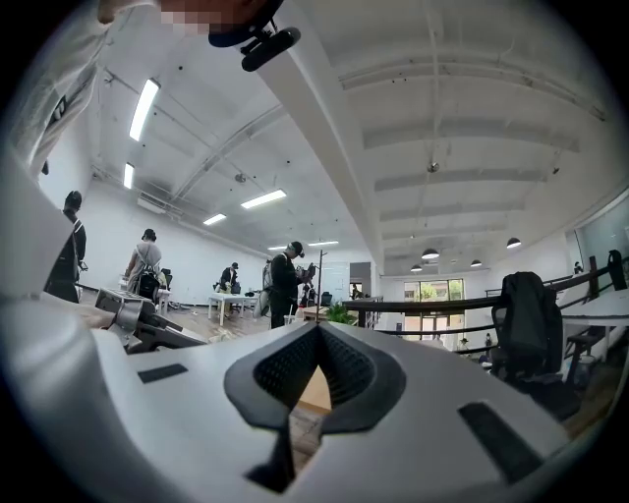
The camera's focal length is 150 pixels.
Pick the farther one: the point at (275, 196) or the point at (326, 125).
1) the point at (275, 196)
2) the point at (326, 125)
1
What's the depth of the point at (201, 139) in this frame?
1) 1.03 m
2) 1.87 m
2
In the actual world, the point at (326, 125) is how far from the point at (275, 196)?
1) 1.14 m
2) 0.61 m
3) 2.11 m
3
